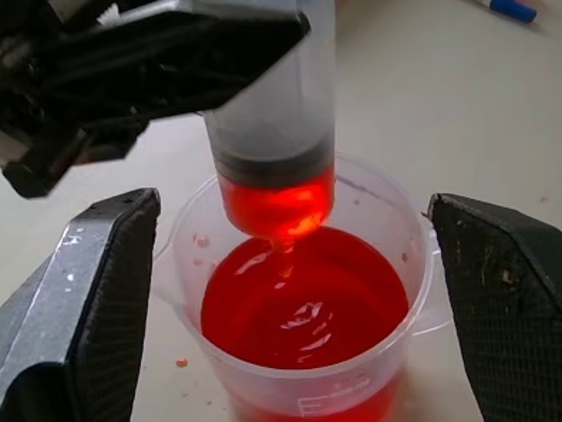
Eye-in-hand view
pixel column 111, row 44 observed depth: 13 cm
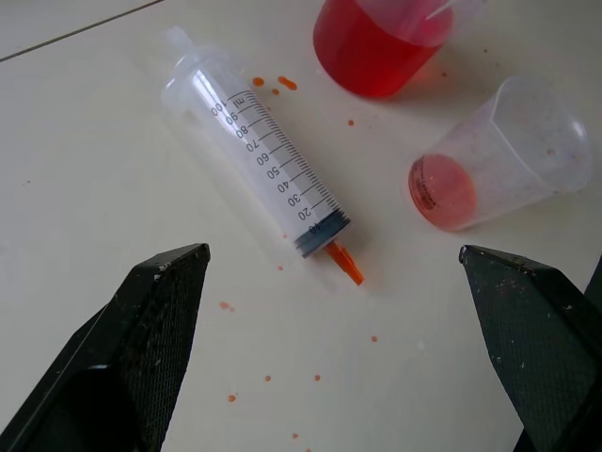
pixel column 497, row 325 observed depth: 9 cm
